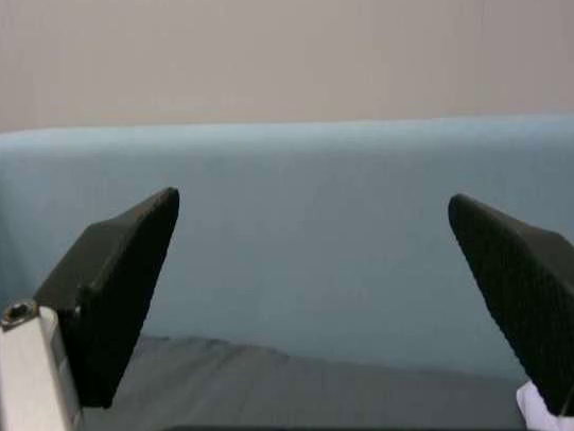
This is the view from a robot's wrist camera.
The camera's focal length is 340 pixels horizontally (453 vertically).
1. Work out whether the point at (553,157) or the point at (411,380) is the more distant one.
point at (411,380)
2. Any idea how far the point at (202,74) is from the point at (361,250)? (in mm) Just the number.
463
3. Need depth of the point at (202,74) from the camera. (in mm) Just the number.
789
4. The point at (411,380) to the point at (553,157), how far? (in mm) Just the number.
397
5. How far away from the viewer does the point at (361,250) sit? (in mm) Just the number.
704
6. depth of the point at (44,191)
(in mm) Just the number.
866
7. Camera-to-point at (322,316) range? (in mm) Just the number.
755
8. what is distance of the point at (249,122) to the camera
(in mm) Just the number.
779
